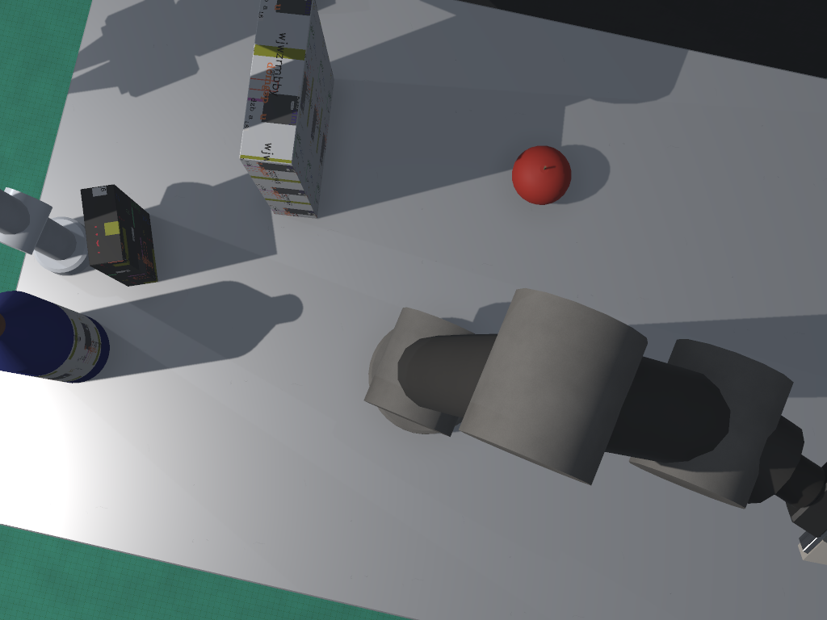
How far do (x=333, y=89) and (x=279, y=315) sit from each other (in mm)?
303

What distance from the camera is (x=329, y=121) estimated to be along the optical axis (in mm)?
1528

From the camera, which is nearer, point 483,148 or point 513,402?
point 513,402

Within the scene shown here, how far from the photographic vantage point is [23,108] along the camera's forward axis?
2.47 metres

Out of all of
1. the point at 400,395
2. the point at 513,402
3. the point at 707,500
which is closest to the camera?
the point at 513,402

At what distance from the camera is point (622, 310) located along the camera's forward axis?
149.9cm

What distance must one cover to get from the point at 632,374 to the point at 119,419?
80.8cm

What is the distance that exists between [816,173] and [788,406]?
30.3 cm

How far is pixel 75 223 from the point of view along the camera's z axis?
58.34 inches

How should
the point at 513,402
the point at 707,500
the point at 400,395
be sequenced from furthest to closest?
the point at 707,500 > the point at 400,395 > the point at 513,402

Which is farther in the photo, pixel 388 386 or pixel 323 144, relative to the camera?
pixel 323 144

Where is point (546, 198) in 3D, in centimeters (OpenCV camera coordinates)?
(16.5, -13.9, 146.4)

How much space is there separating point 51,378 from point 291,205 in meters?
0.35

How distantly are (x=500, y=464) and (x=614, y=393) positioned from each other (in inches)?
24.46

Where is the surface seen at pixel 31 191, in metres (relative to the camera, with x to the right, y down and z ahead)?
(-0.795, -0.246, 2.454)

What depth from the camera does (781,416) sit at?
104.5cm

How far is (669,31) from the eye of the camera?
2.34 meters

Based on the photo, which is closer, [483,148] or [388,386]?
[388,386]

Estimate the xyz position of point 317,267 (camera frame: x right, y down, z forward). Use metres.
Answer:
(-0.122, -0.054, 1.508)

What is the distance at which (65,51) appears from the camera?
2.49 m

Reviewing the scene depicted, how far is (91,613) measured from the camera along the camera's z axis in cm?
235.5

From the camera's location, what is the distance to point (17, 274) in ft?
7.99

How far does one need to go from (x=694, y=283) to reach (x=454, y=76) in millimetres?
409
